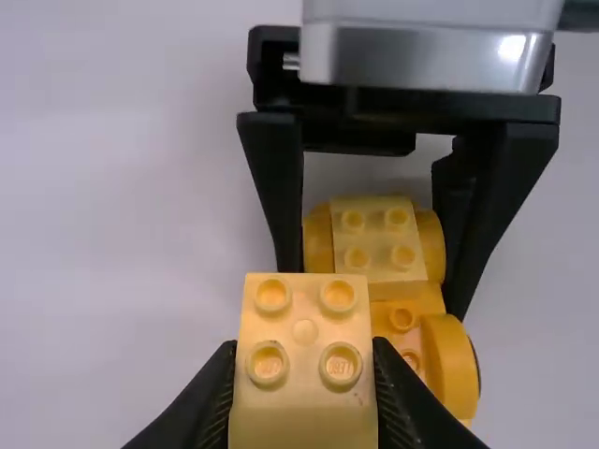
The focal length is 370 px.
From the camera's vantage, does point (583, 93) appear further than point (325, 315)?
Yes

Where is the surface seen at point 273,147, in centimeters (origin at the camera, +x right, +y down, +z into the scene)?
(-1.1, -2.6, 11.8)

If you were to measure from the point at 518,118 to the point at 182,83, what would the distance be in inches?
8.65

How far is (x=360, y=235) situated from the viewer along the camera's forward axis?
135mm

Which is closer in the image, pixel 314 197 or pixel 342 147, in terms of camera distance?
pixel 342 147

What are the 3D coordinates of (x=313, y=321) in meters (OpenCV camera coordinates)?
(0.001, 0.022, 0.086)

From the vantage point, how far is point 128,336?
0.163 m

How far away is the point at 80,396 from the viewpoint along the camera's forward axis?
150mm

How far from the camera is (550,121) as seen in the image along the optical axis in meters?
0.115

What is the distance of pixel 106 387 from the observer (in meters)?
0.152

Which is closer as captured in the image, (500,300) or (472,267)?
(472,267)

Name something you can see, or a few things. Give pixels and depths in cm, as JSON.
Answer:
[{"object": "pale yellow block", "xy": [304, 412], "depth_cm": 7.6}]

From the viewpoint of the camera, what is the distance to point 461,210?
156mm

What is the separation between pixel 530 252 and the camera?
172 millimetres

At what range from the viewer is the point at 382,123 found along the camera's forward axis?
12.3 cm

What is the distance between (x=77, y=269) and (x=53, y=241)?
0.025 meters

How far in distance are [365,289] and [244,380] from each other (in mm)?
35

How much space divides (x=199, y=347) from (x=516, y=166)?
141 mm
